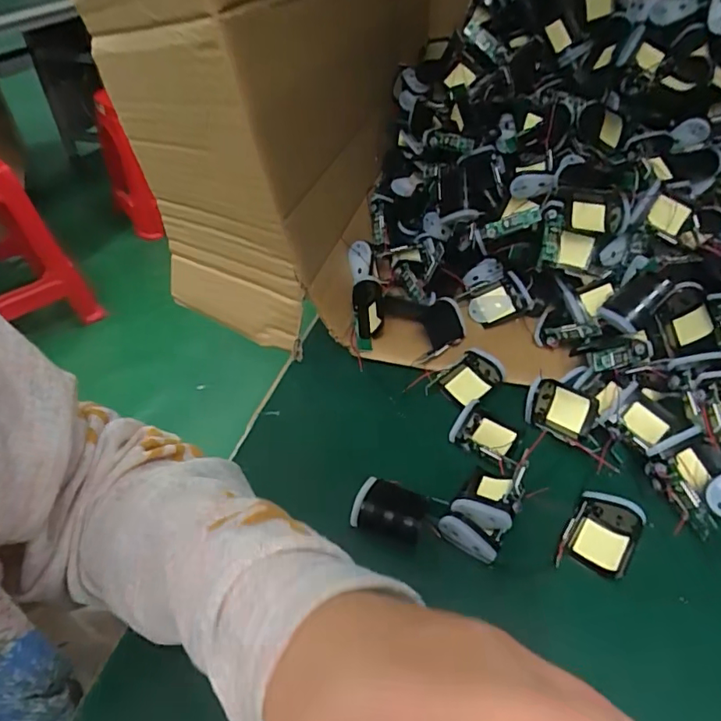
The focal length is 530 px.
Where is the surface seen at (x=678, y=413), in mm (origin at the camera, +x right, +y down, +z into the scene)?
(209, 35, 350)

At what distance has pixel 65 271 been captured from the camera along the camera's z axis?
1.535 metres

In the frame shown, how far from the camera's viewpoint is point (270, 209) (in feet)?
1.210

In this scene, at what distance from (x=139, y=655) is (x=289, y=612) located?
0.144 m

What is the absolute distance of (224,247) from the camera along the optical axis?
1.487 feet

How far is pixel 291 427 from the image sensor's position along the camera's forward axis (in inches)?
15.52

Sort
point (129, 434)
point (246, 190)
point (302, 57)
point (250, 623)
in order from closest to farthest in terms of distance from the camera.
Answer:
point (250, 623), point (129, 434), point (246, 190), point (302, 57)

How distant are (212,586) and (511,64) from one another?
0.536 meters

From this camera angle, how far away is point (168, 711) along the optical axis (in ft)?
0.830

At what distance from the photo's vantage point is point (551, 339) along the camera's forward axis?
1.366ft

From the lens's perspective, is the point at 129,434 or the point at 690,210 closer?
the point at 129,434

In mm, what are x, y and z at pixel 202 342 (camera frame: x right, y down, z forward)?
(-516, -57, 1739)

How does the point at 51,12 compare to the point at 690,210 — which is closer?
the point at 690,210

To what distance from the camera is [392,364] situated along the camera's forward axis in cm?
43.0

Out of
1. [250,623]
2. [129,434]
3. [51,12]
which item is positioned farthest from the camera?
[51,12]

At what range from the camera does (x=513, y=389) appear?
40.1 centimetres

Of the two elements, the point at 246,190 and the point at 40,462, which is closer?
the point at 40,462

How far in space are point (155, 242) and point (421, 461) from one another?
1.951 metres

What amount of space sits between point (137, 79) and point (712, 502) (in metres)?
0.472

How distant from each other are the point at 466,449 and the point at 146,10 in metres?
0.350

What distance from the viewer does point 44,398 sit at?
252 millimetres

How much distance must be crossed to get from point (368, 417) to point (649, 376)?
0.204 m

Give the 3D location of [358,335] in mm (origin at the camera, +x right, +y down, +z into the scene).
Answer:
(-2, -20, 440)
